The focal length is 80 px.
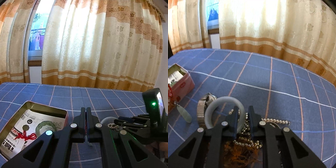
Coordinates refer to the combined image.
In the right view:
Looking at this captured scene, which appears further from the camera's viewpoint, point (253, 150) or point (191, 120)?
point (191, 120)

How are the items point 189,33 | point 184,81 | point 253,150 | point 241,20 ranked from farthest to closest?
point 189,33 > point 241,20 > point 184,81 > point 253,150

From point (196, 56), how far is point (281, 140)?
430 millimetres

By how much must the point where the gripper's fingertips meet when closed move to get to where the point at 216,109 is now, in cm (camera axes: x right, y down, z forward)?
(-5.7, 0.9, 1.8)

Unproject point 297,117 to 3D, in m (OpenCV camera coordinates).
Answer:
(0.108, 0.074, 0.148)

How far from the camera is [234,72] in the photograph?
0.236 meters

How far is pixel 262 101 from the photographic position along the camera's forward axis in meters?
0.172

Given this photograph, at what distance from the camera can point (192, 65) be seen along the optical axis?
0.815 feet

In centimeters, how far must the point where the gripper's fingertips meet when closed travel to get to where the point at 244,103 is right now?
3.9

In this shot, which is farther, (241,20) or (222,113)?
(241,20)

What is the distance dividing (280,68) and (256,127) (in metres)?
0.251

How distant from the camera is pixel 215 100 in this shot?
0.406ft

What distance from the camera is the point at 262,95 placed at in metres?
0.185

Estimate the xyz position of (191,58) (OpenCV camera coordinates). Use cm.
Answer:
(-29.1, -13.3, 29.1)

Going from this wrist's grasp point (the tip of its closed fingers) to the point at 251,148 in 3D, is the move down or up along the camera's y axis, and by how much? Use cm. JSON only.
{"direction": "down", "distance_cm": 4.8}

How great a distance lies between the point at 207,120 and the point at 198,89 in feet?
0.359

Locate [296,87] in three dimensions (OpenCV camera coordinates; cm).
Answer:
(14.0, 0.8, 22.0)

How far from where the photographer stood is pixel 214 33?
2.146ft

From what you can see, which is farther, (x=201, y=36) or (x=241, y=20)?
(x=201, y=36)

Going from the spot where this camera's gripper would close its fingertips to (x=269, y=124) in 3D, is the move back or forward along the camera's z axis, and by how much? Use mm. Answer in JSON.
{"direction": "back", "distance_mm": 50}

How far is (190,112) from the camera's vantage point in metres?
0.125

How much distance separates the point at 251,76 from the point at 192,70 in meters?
0.215

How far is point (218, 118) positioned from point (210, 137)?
0.269ft

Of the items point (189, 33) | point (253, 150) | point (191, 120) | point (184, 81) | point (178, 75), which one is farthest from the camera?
point (189, 33)

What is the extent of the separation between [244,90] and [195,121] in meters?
0.134

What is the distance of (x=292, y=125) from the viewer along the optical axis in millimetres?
134

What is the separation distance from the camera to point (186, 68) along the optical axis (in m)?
0.233
